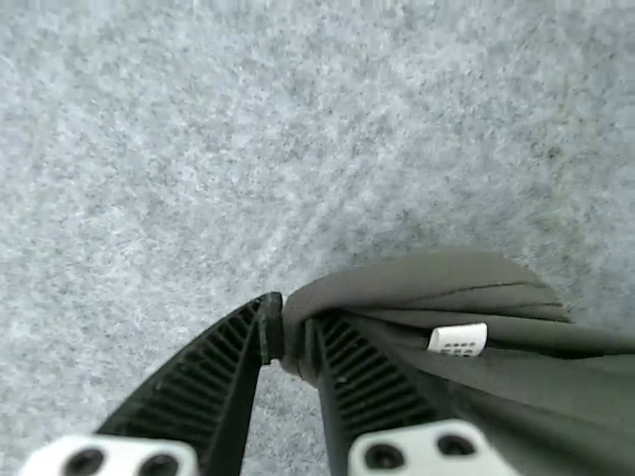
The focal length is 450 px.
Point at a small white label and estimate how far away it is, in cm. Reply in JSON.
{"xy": [456, 340], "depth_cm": 14.0}
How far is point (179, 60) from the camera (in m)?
0.140
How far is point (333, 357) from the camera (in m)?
0.103
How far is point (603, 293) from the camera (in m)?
0.166
